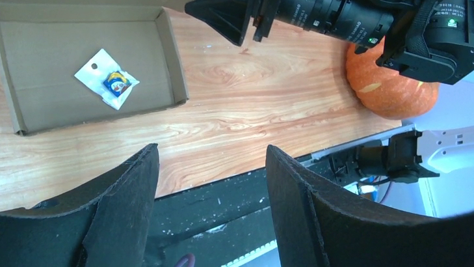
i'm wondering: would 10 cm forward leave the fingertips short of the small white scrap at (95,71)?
yes

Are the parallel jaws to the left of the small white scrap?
no

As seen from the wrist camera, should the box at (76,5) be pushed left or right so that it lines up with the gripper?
right

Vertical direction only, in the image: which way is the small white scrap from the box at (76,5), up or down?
down

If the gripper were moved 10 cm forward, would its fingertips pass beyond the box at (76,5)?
no

